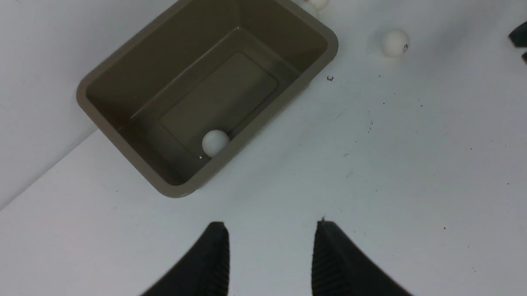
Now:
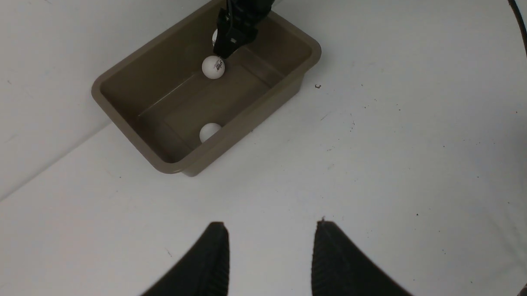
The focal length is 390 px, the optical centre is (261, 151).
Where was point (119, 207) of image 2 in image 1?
[118, 225]
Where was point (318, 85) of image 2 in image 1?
[330, 77]
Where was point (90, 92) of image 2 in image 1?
[75, 98]
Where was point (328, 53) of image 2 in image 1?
[340, 38]
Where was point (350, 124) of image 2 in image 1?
[367, 124]
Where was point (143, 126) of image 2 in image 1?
[137, 128]
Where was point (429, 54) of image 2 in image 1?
[453, 39]
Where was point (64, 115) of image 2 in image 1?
[47, 124]
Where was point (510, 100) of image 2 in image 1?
out of view
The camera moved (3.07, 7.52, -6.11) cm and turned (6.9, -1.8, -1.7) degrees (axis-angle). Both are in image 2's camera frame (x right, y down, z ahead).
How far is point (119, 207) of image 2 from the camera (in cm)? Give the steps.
Same point in image 1: (118, 225)
Lens distortion: small
With the camera's turn undone = (118, 225) rotated by (-6.9, 1.8, 1.7) degrees = (125, 270)
Disparity in y = 270 - 207 = 63 px
Pixels from centre = 270 - 151 = 119 px
Depth = (focal length * move down - pixels from centre * move ahead) / disparity = (390 * 7.52 - 119 * (-6.11)) / 63 = (2932.8 - (-727.09)) / 63 = 3659.89 / 63 = 58.1 cm
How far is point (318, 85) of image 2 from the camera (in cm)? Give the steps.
Same point in image 1: (330, 77)
Lens distortion: small
With the camera's turn undone = (330, 77) rotated by (-6.9, 1.8, 1.7) degrees = (343, 127)
Disparity in y = 127 - 85 = 42 px
Pixels from centre = 127 - 151 = -24 px
Depth = (focal length * move down - pixels from centre * move ahead) / disparity = (390 * 7.52 - (-24) * (-6.11)) / 42 = (2932.8 - 146.64) / 42 = 2786.16 / 42 = 66.3 cm
